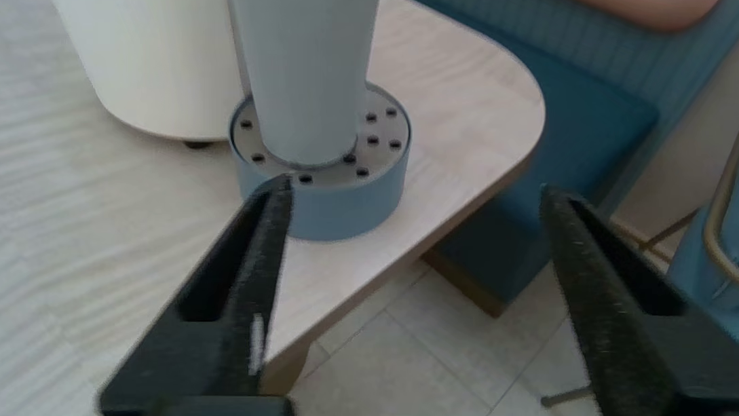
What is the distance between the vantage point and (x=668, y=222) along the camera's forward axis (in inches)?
43.61

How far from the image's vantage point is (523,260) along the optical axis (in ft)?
2.600

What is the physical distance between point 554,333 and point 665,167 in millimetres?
475

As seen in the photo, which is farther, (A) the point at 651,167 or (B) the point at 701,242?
(A) the point at 651,167

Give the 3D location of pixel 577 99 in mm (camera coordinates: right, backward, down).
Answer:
(455, -964, -239)

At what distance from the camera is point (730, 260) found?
50.7cm

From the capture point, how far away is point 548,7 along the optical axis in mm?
1023

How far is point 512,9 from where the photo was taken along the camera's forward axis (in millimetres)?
1091

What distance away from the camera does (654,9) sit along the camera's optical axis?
849 mm

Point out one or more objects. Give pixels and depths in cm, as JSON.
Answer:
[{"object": "desk", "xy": [43, 229], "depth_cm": 27.6}, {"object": "cup", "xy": [303, 59], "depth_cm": 20.9}]

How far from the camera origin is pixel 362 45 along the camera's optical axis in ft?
0.723

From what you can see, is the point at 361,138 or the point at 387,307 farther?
the point at 387,307

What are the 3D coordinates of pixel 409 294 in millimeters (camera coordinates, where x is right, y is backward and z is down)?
(95, -1076, 210)

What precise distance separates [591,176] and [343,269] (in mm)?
690

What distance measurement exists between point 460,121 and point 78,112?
0.311 metres

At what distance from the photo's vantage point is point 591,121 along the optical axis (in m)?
0.915

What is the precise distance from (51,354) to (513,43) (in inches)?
44.78

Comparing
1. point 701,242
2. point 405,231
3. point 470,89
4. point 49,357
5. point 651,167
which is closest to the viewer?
point 49,357
